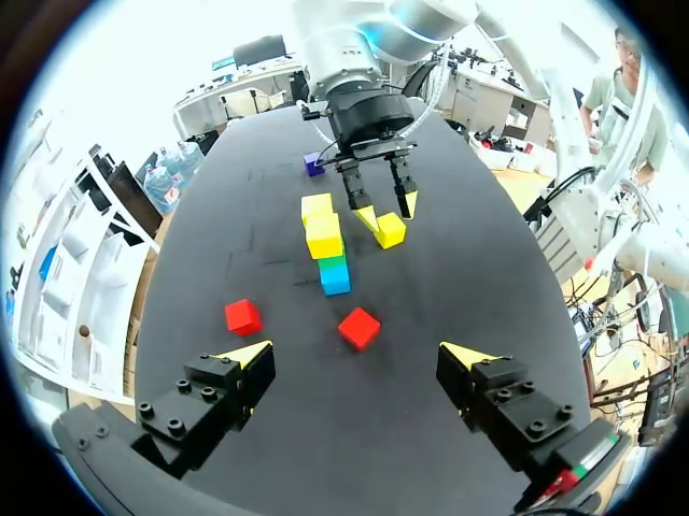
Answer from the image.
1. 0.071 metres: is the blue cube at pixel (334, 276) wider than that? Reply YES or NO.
NO
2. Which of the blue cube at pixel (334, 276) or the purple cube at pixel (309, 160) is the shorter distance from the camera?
blue cube
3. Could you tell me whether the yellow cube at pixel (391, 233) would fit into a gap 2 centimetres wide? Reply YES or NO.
NO
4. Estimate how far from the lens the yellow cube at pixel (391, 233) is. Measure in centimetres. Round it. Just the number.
28
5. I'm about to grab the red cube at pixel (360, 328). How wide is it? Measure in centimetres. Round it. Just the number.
3
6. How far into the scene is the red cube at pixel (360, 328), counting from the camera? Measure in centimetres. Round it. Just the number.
21
